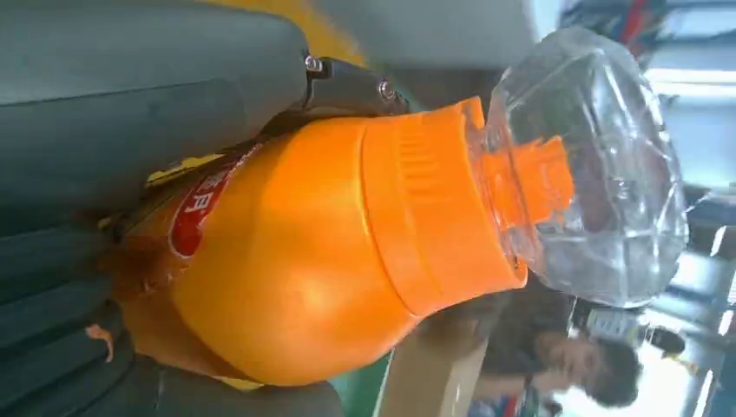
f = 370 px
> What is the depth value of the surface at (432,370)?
It's roughly 0.714 m from the lens.
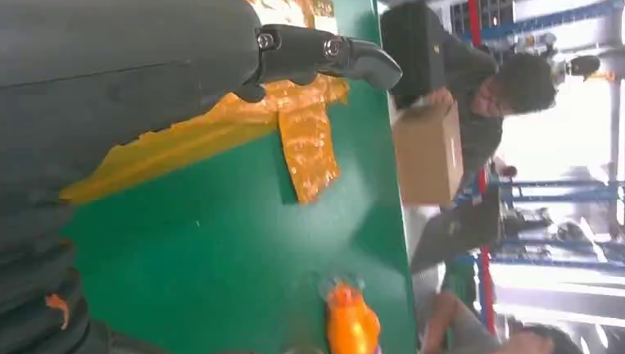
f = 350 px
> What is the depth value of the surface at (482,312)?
It's roughly 2.515 m from the lens.
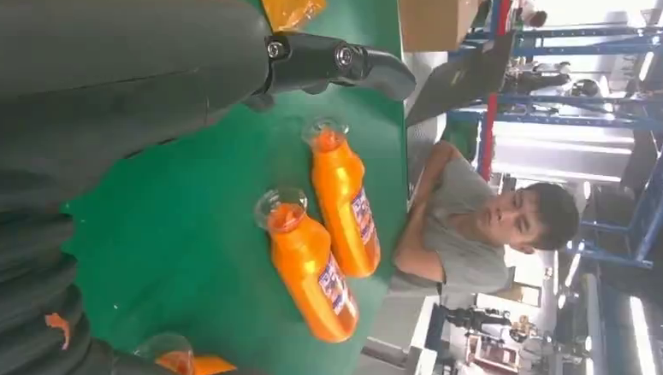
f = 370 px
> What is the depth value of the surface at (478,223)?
It's roughly 0.944 m from the lens.
